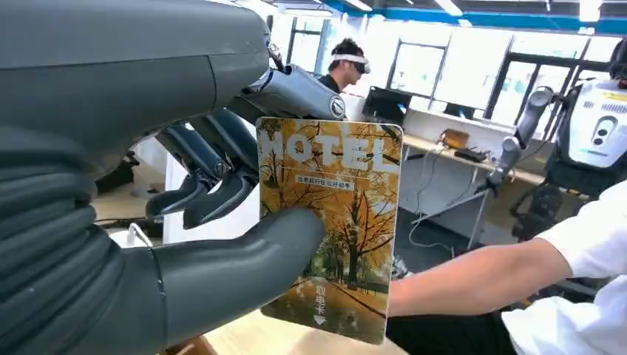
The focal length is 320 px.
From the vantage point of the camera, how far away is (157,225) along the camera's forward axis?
59.3 cm

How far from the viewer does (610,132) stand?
1327 millimetres

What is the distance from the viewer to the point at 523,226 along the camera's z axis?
1.694 metres

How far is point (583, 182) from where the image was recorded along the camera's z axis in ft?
4.644

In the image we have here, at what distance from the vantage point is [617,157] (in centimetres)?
132.7

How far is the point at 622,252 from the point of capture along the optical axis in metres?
0.513

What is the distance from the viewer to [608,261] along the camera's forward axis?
20.54 inches

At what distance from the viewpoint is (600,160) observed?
135.6 centimetres

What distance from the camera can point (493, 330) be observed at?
0.728 metres
